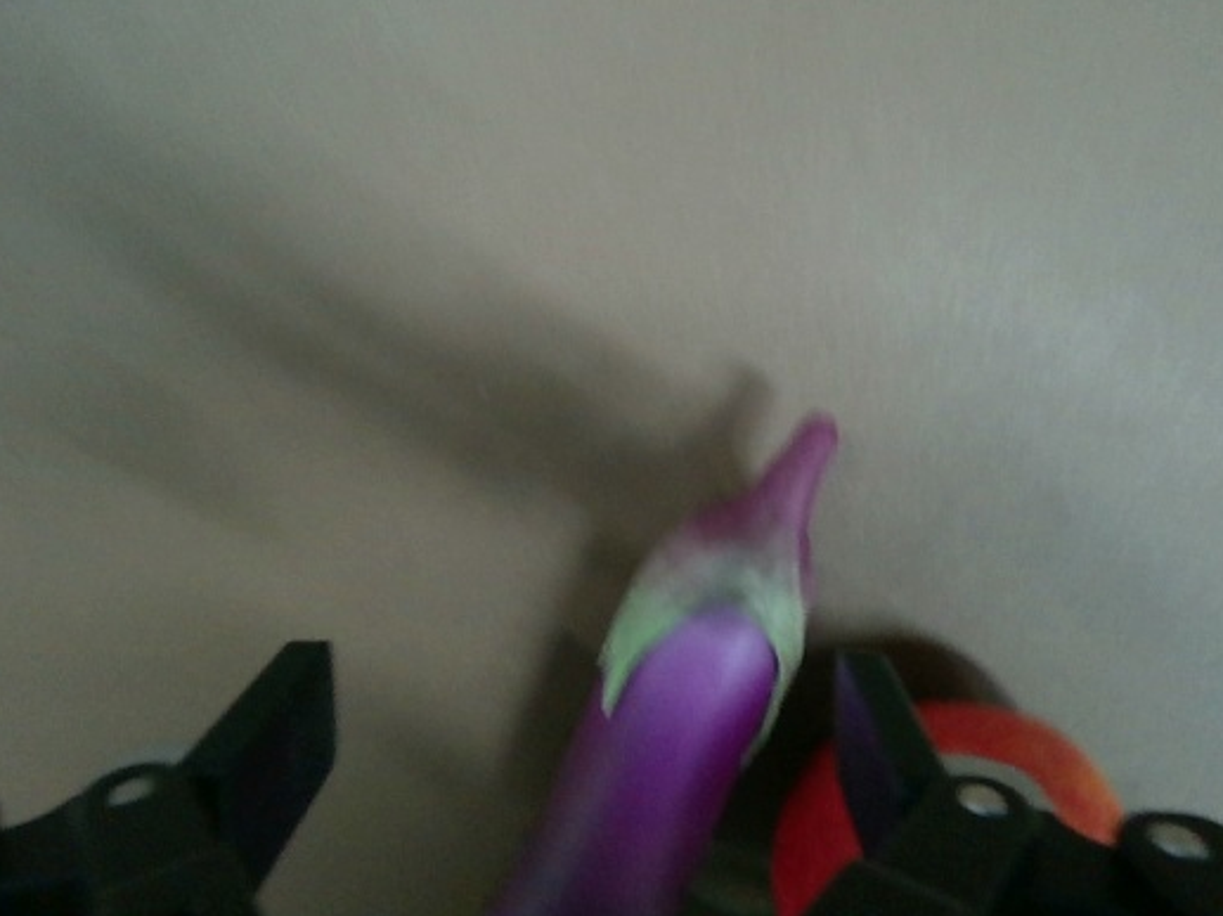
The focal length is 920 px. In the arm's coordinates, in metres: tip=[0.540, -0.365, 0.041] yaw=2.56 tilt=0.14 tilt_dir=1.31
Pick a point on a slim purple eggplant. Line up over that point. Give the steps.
Slim purple eggplant: at (708, 633)
Spot straight below the gripper: (589, 589)
Offset right in the picture ≈ 0.023 m
Offset up in the picture ≈ 0.013 m (measured in the arm's xy plane; from this camera angle, the point appears below the landing spot)
Picture right, in the arm's axes = (cos(yaw), sin(yaw)) = (cos(2.56), sin(2.56)) = (-0.836, 0.549)
Picture up, in the arm's axes = (-sin(yaw), cos(yaw)) = (-0.549, -0.836)
Move = offset right * picture right + offset up * picture up = 0.023 * (-0.836, 0.549) + 0.013 * (-0.549, -0.836) = (-0.026, 0.002) m
Target = tip + move = (0.540, -0.365) + (-0.026, 0.002) = (0.514, -0.363) m
Distance to move = sqrt((-0.026)^2 + 0.002^2) = 0.026 m
Already lined up (within 0.02 m)? 0.026 >= 0.02, so no
